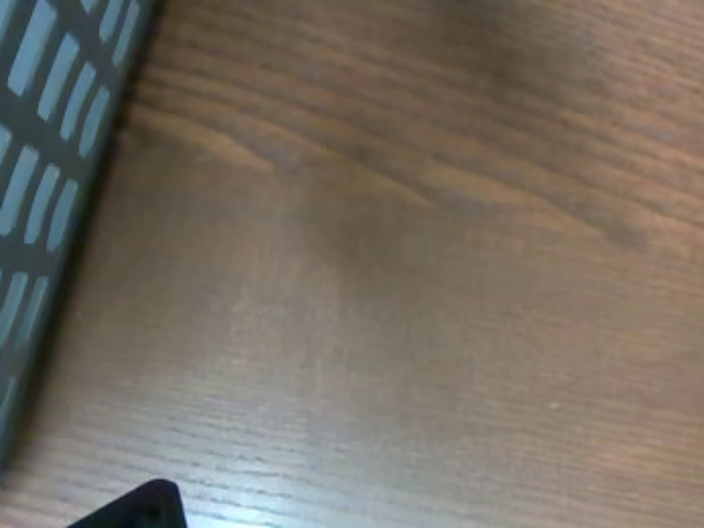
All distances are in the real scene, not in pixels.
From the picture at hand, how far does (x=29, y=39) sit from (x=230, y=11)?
0.146m

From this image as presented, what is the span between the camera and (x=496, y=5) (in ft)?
1.061

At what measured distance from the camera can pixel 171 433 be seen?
11.73 inches

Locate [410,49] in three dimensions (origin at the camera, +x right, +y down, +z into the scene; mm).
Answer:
(29, -103, 320)

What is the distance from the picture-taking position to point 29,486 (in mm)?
295

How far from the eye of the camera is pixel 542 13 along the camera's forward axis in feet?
1.060

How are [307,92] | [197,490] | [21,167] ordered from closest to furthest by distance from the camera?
[21,167]
[197,490]
[307,92]

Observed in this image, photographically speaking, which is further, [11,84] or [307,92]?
[307,92]

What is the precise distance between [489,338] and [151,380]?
0.495 ft

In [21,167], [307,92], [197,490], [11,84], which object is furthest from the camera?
[307,92]

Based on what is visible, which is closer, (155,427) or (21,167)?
(21,167)

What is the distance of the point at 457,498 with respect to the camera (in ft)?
0.968

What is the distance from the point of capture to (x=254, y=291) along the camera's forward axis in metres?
0.306

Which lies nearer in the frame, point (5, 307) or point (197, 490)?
point (5, 307)

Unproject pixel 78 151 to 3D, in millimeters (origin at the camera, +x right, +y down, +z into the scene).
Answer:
(-94, -39, 251)

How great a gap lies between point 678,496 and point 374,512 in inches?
5.80

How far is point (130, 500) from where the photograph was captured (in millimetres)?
90

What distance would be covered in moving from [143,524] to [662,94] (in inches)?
12.54

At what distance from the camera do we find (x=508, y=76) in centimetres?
31.9

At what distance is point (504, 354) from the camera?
30.3cm

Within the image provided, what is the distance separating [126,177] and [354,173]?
0.325 ft

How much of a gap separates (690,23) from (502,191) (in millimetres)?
139

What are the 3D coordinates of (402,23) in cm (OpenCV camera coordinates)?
(2.5, -11.6, 32.1)
